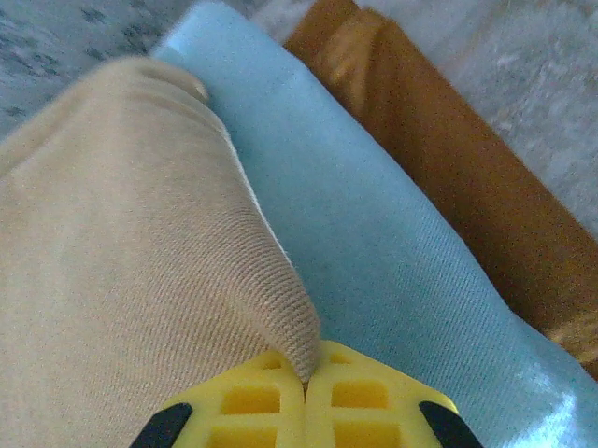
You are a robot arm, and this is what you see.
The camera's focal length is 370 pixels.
[request] Taking depth into account, what's the distance between the spot at pixel (35,153) and the spot at pixel (261,63)? Tell me briefly.
[reply] I'd say 5.2 inches.
[request] In this picture, how far from the camera is the spot at pixel (35,153)? Tell me briefly.
[reply] The camera is 7.7 inches from the spot at pixel (35,153).
[request] From this vantage point, how far off is the spot at pixel (456,69)? Tell me briefly.
[reply] About 8.7 inches.
[request] the spot at pixel (261,63) or the spot at pixel (275,365) nearer to camera
Tell me briefly.
[reply] The closer one is the spot at pixel (275,365).
